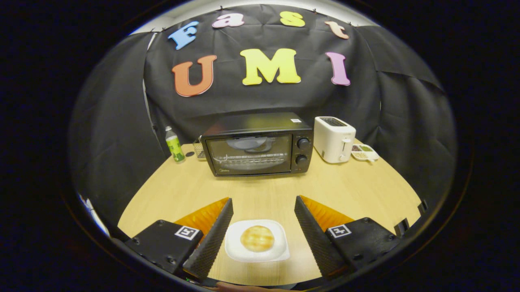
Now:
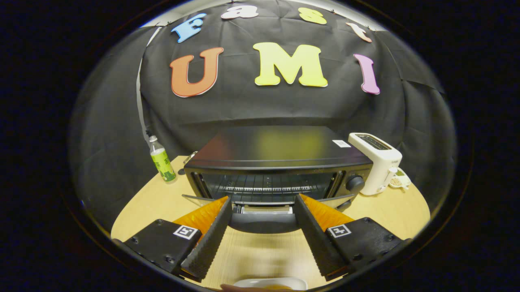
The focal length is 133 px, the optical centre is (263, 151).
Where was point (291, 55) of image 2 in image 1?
[270, 59]
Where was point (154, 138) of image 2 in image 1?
[169, 128]
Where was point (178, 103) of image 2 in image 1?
[182, 101]
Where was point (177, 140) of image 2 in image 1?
[182, 132]
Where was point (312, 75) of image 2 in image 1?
[288, 74]
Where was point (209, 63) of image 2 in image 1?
[205, 68]
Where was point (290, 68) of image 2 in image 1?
[270, 70]
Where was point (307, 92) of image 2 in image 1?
[284, 87]
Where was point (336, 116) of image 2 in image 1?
[309, 105]
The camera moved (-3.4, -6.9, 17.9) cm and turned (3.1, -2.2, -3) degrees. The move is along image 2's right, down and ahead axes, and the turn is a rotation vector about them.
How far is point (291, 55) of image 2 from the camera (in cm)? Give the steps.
In image 1: (270, 59)
Lens distortion: too large to triangulate
Estimated depth: about 48.9 cm
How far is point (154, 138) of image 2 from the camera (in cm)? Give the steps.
In image 1: (169, 128)
Lens distortion: too large to triangulate
Estimated depth: about 34.2 cm
